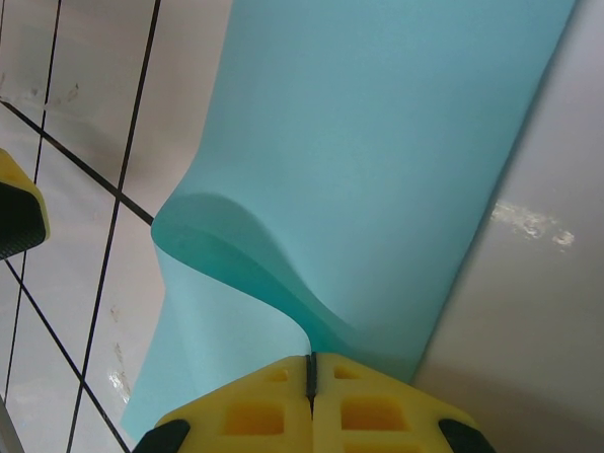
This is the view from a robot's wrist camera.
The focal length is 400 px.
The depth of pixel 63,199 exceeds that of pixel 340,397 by 5.6 inches.
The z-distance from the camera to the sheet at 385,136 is 3.7 inches.
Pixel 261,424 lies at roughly 2.8 inches from the camera.
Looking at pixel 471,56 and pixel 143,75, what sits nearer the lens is pixel 471,56.
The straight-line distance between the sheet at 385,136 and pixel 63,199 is 7.4 inches.
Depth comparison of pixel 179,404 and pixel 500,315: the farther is pixel 179,404.
